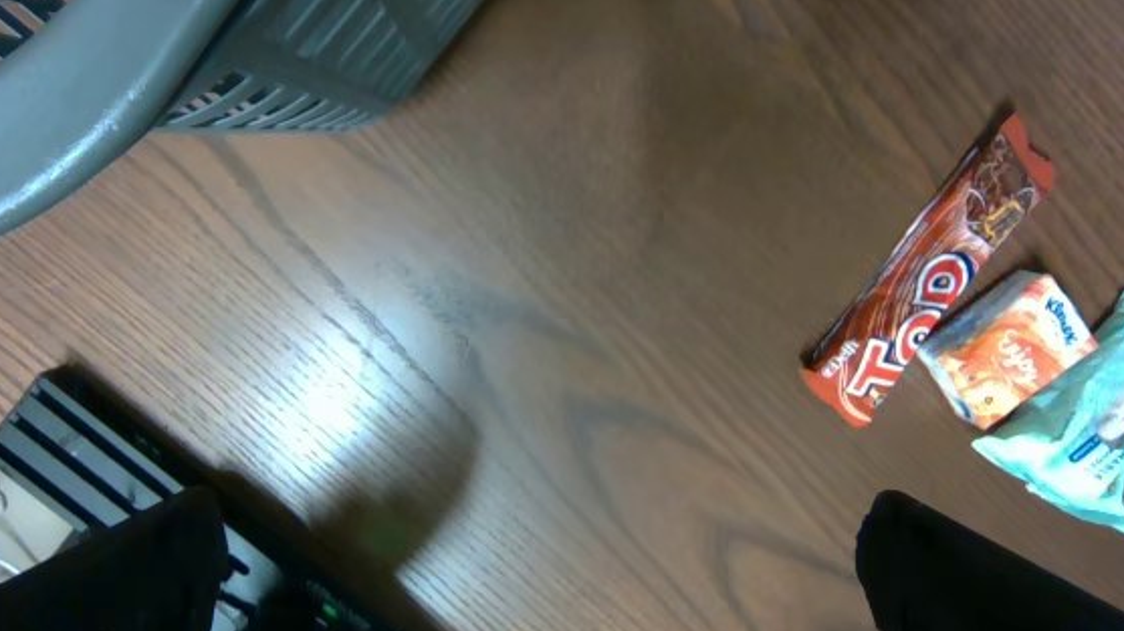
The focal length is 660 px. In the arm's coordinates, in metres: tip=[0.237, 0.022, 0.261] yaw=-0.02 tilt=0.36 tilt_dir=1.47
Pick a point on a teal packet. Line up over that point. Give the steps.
Teal packet: pixel (1070, 436)
Where the gripper would land: (524, 308)
Error right in the picture ≈ 0.283 m
Error up in the picture ≈ -0.061 m
Picture right, in the arm's axes = (cos(yaw), sin(yaw)) = (cos(-0.02), sin(-0.02)) = (1.000, -0.020)
Picture up, in the arm's axes = (-sin(yaw), cos(yaw)) = (0.020, 1.000)
Move = error right × picture right + error up × picture up = 0.283 × (1.000, -0.020) + (-0.061) × (0.020, 1.000) = (0.282, -0.067) m
New position = tip + move = (0.237, 0.022) + (0.282, -0.067) = (0.519, -0.045) m
Length of the move = √(0.282² + (-0.067)²) = 0.290 m
Lined up before the move (within 0.02 m)? 0.290 ≥ 0.02, so no
